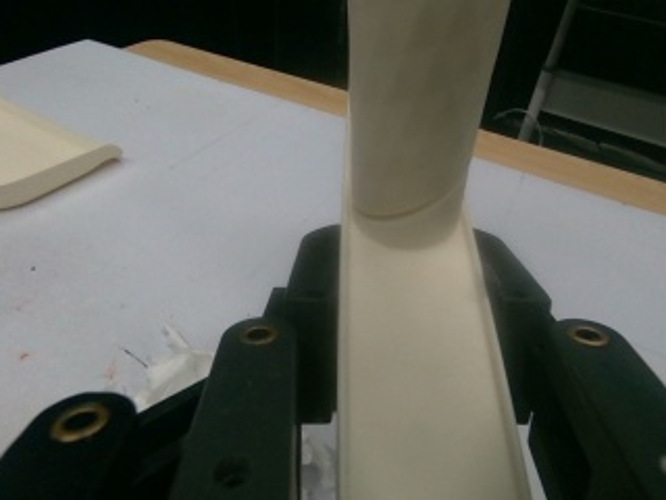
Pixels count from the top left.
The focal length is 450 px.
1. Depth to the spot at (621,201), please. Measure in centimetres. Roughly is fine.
37
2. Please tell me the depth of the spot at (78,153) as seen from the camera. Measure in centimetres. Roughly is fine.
36
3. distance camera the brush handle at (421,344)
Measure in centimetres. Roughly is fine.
8
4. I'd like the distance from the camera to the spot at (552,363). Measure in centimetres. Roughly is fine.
7
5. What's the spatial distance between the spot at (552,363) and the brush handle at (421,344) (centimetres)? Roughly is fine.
2
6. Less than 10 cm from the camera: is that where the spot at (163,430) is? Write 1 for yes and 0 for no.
1
